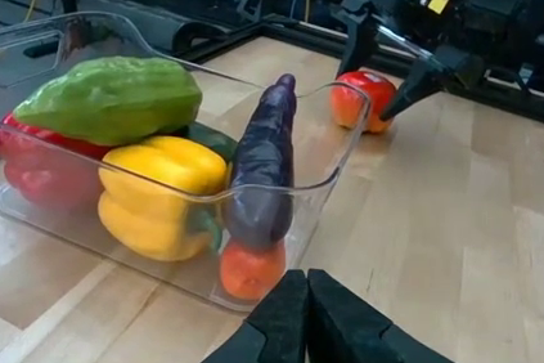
**Would tapping the green gourd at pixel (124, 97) from the left move it closer to the middle of the image?**
yes

**Compared with the purple eggplant, which side edge of the frame is the green gourd closer to, right or left?**
left

**When adding a border on one side to centre the yellow pepper at pixel (163, 224), which side gets the border, left or right?**
left

**If you crop this photo a little at a time from the top edge, which of the yellow pepper at pixel (163, 224) or the green gourd gets cut off first?**
the green gourd

